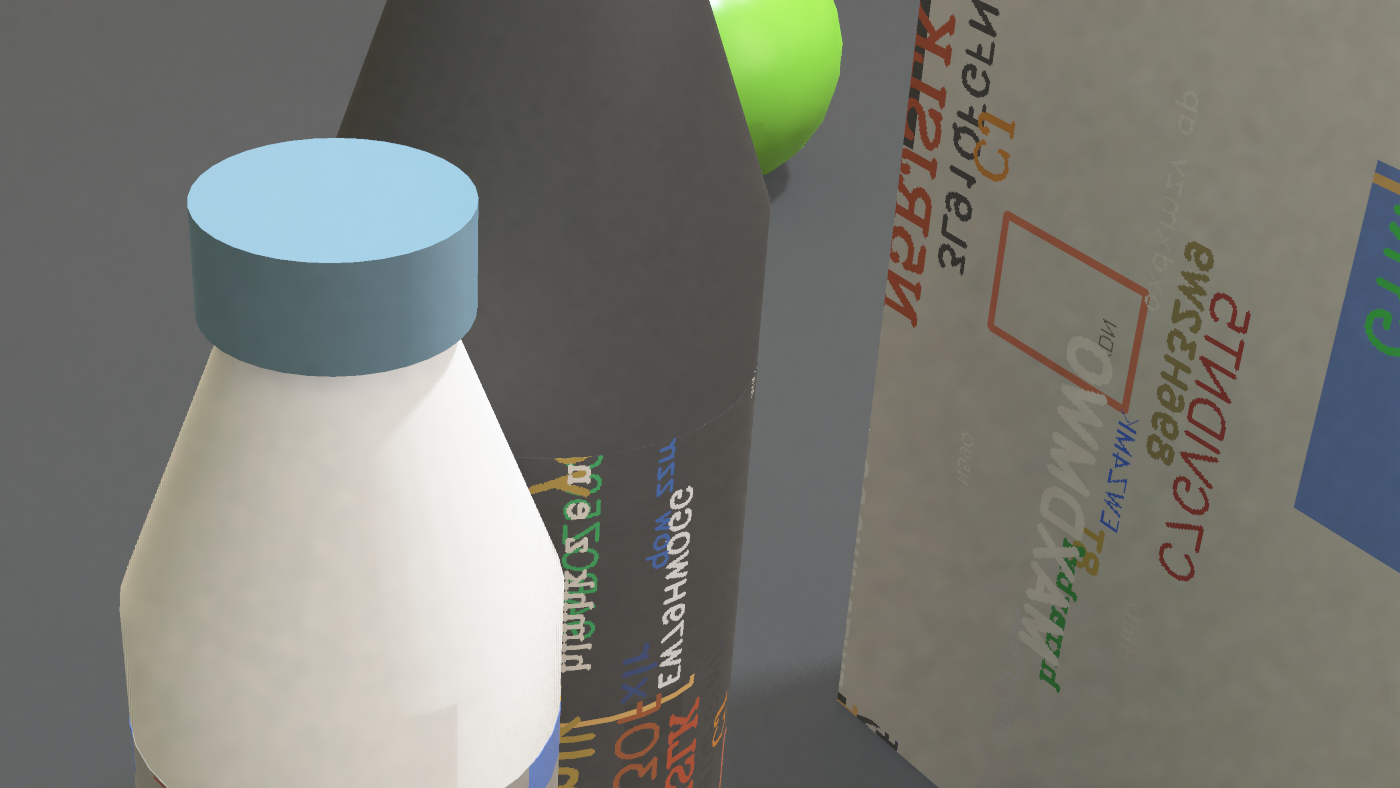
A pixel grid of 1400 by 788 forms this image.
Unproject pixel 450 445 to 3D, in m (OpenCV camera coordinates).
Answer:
(-0.027, 0.006, 0.230)

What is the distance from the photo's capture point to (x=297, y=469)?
224 millimetres

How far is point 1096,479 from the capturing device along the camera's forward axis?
1.111 feet

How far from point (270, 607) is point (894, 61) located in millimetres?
509

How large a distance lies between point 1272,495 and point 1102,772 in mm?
69

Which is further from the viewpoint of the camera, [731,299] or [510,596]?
[731,299]

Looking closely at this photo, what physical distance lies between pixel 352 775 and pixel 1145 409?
0.479 feet

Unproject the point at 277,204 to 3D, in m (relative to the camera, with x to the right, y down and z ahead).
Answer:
(-0.044, -0.020, 0.222)

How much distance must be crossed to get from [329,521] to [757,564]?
0.778 feet

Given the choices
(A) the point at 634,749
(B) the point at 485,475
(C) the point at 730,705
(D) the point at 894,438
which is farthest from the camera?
(C) the point at 730,705

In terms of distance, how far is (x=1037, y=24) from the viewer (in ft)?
1.060

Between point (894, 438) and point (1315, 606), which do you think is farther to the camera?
point (894, 438)

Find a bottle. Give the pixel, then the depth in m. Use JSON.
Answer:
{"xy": [341, 501], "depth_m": 0.224}

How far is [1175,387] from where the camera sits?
31.9cm

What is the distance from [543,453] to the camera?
0.892ft

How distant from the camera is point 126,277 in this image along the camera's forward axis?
547mm

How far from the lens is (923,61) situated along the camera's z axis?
0.347 metres

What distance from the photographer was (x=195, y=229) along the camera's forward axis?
21.8cm
